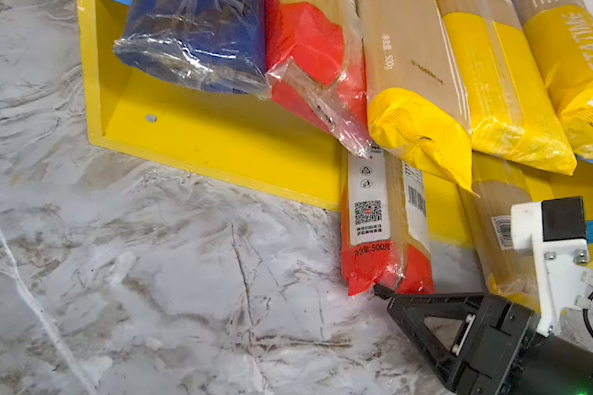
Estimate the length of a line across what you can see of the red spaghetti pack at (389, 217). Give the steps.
Actual size ≈ 7.6 cm
Edge pixels: (342, 219), (426, 216)
Apparent size = √((426 - 342)² + (219 - 216)²) = 84 px
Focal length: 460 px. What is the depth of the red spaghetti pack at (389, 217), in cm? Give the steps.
Distance = focal length × actual size / apparent size = 460 × 7.6 / 84 = 41.6 cm
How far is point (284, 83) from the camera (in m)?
0.25
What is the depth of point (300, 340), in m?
0.36
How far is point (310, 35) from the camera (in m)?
0.25
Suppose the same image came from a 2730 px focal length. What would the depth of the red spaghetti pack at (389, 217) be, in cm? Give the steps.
Distance = focal length × actual size / apparent size = 2730 × 7.6 / 84 = 247.0 cm
